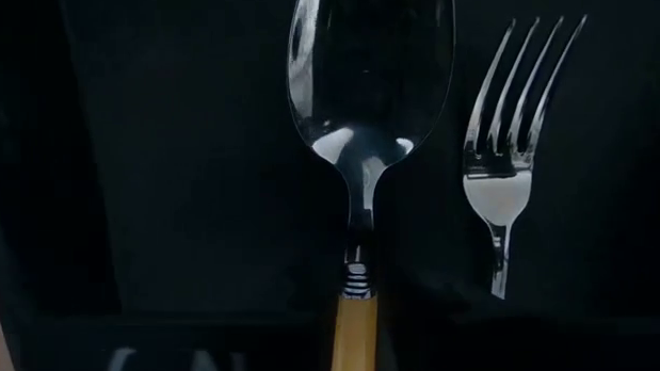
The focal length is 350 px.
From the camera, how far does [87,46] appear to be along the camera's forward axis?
0.108 meters

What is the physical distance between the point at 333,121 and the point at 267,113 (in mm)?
25

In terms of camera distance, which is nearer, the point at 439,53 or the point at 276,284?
the point at 439,53

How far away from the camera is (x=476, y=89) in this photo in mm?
102

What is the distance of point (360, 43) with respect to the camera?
0.091 meters

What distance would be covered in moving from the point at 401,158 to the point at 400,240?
0.103ft

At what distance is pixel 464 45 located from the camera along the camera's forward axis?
9.8 centimetres

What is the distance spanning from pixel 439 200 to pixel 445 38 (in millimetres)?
49

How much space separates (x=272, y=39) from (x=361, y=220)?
0.197 feet

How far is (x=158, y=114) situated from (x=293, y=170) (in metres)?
0.050

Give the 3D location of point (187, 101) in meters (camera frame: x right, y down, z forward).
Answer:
(-0.048, -0.028, 0.115)

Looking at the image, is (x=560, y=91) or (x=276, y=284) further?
(x=276, y=284)

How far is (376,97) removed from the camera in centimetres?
9.4

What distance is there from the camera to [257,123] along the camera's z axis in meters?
0.111

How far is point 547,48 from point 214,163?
0.109m

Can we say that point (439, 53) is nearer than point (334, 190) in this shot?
Yes

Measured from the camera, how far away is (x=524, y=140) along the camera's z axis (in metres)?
0.104

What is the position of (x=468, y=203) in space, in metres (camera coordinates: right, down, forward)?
(0.045, 0.006, 0.112)

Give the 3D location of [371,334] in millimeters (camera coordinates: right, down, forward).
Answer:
(11, 41, 95)

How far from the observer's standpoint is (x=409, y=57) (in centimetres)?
9.1

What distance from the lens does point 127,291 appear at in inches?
5.43
